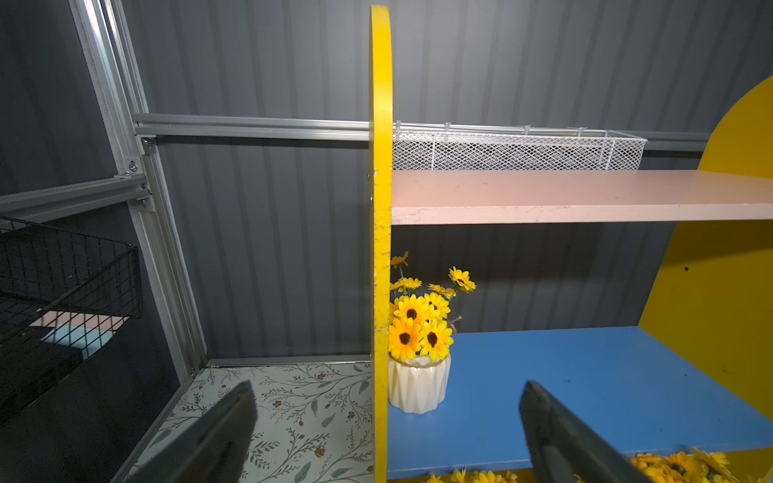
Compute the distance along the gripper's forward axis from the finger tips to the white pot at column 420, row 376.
15.6 cm
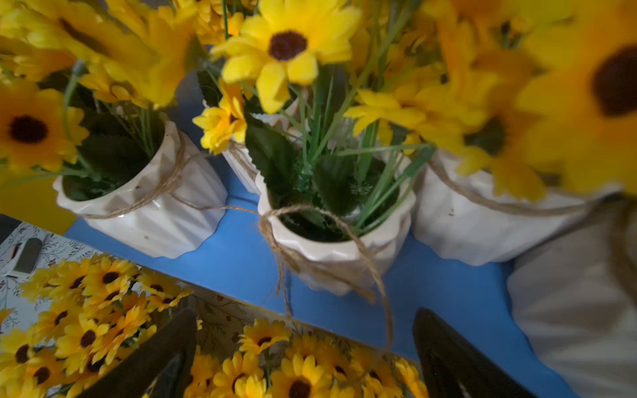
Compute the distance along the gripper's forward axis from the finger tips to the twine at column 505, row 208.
2.9 cm
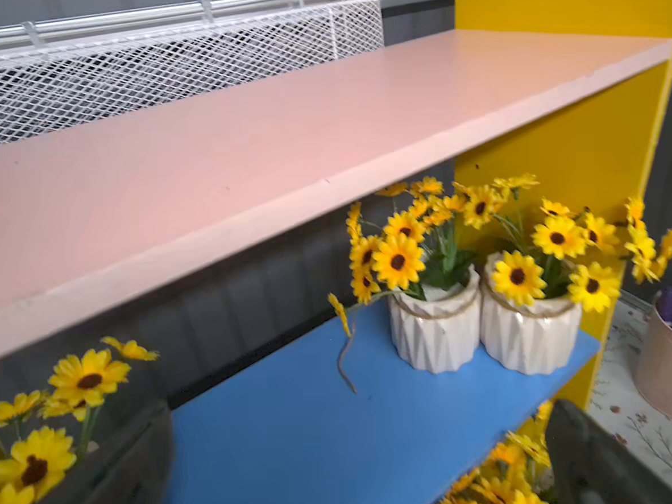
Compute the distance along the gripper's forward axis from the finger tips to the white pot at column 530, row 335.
19.0 cm
